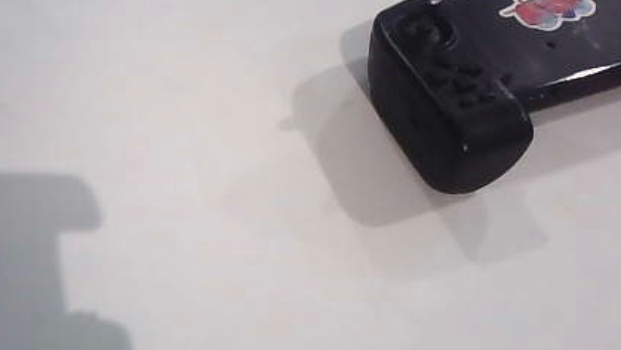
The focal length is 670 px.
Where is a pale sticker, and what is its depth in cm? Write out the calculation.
Position in the image: (544, 9)
Edge pixels: (503, 8), (593, 13)
Apparent span = sqrt((593 - 503)^2 + (13 - 8)^2) = 90 px
Real span ≈ 4.6 cm
Distance from the camera = focal length * real span / apparent span = 670 * 4.6 / 90 = 34.2 cm
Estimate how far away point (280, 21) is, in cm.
40.5
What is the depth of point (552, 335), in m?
0.284
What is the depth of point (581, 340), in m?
0.282
